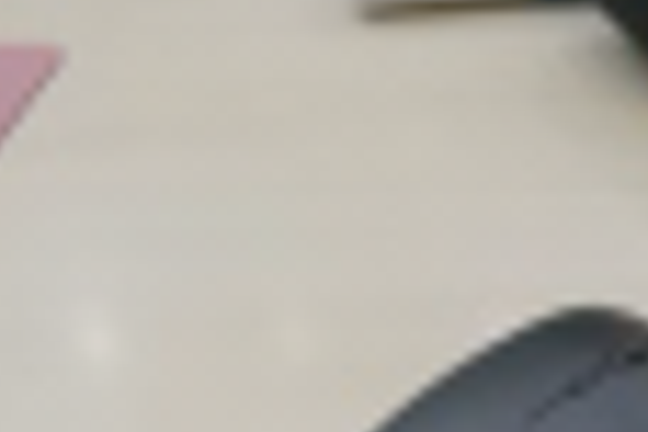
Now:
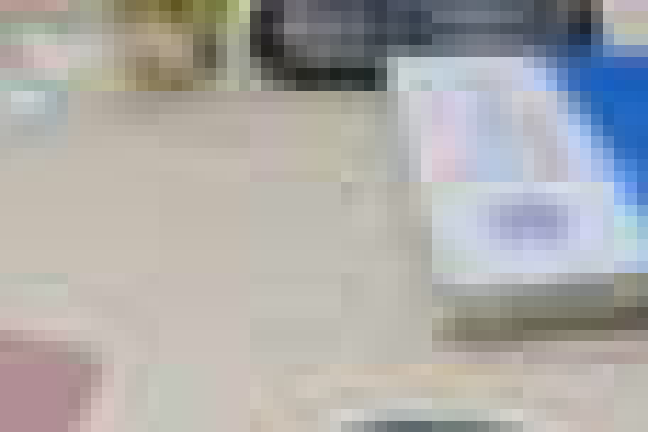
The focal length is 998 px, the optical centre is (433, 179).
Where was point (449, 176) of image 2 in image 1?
out of view
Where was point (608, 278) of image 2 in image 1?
out of view
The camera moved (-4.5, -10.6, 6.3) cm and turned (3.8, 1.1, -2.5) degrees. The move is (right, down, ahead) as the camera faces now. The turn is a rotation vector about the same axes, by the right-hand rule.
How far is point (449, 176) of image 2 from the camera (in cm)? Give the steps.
In image 1: out of view, so can't triangulate
Depth by eye ≈ 44.2 cm
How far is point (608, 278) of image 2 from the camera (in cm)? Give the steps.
In image 1: out of view, so can't triangulate
Depth by eye ≈ 38.5 cm
